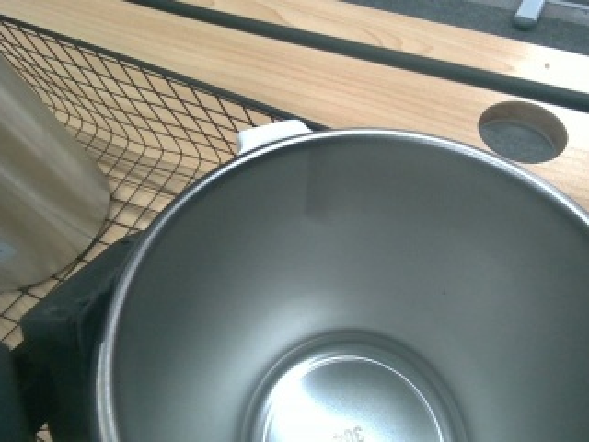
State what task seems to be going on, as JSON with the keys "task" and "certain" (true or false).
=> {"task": "handling or looking into an open metal container", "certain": false}
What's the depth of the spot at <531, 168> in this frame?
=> About 21.3 cm
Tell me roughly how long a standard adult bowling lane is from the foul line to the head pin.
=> About 18 metres (60 feet)
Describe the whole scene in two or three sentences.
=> The camera looks down into a large, empty, shiny metal container that fills much of the view. Behind it are a black wire mesh, a tan metallic cylinder at the left edge, and a light wooden surface with a round hole. A dark object, perhaps part of a gripper, is at the lower left.
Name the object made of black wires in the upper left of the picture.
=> A wire mesh basket
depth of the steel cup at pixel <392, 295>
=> About 9.8 cm
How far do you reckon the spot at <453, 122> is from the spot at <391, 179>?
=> About 17.9 cm
